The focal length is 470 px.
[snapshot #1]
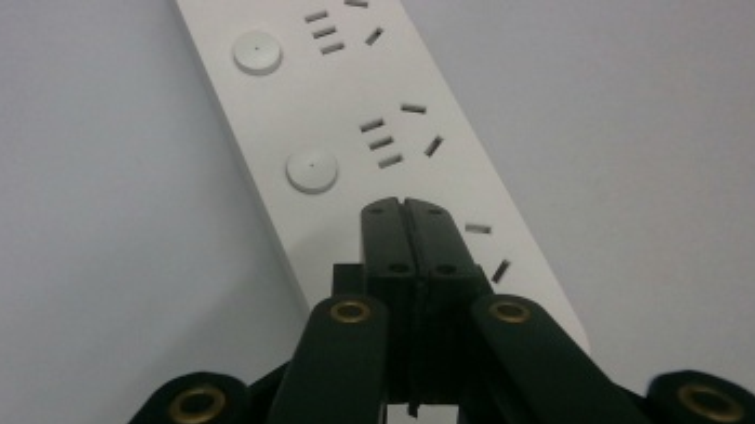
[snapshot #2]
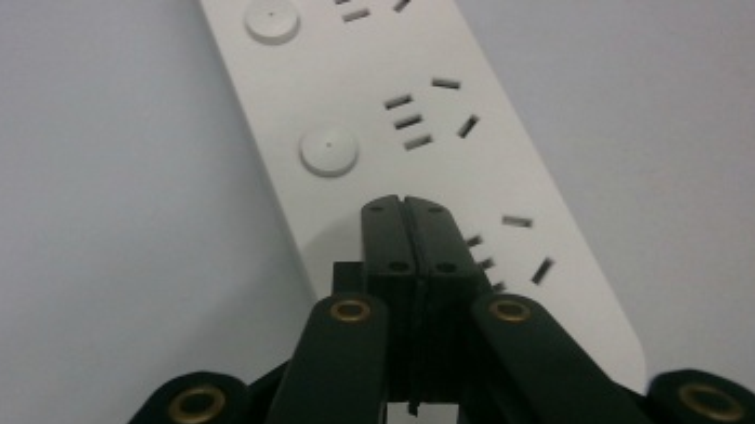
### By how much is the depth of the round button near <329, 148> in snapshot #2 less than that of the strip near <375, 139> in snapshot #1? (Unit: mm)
22 millimeters

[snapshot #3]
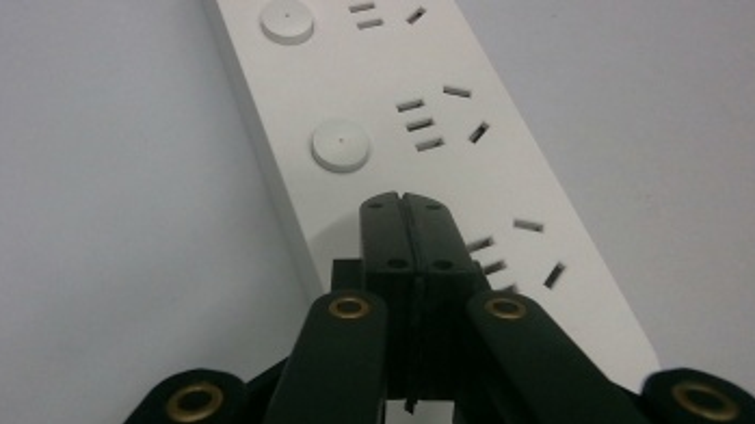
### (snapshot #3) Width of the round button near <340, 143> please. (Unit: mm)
about 15 millimeters

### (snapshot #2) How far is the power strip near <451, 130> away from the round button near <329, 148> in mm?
about 32 millimeters

